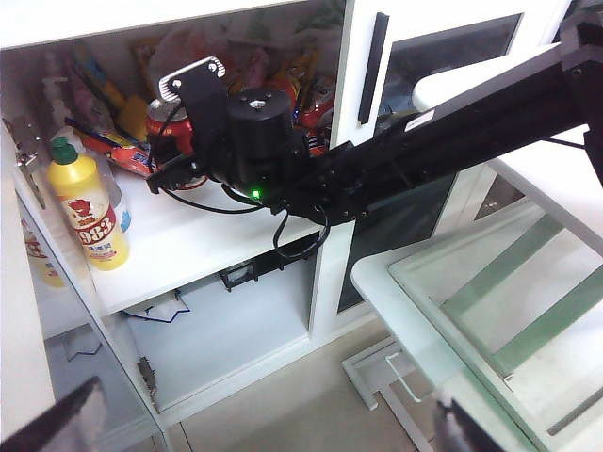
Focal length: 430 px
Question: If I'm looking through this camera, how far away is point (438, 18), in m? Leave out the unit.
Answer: 0.567

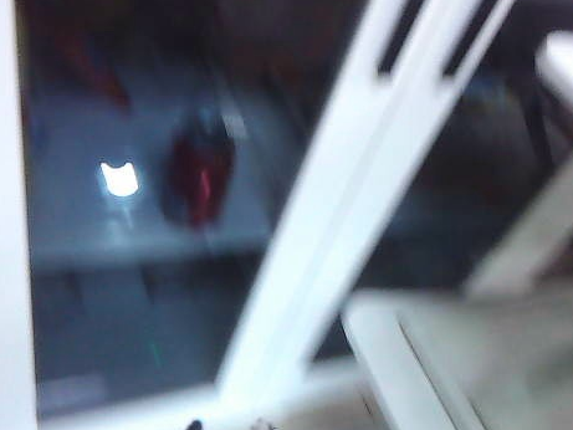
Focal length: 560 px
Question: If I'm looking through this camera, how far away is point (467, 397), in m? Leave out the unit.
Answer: 0.678

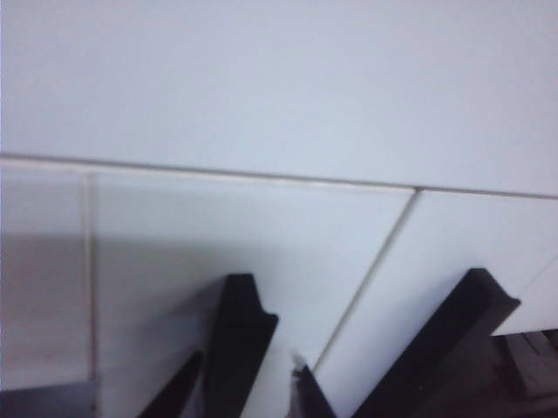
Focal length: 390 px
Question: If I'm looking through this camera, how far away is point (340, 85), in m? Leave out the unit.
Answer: 0.066

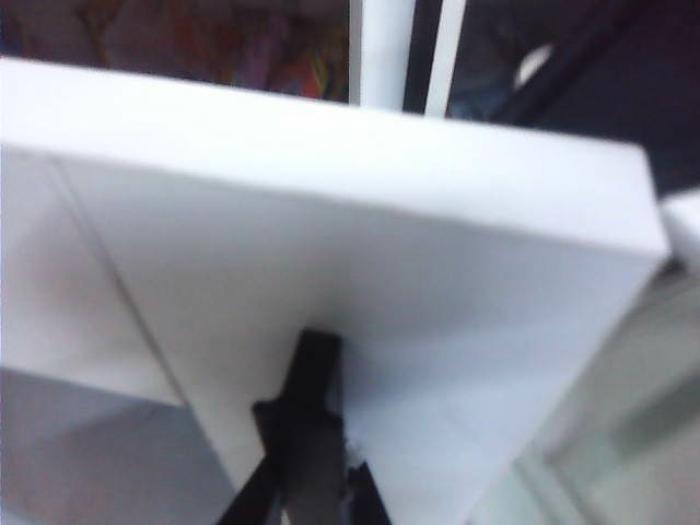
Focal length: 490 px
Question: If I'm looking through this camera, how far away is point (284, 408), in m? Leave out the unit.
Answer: 0.078

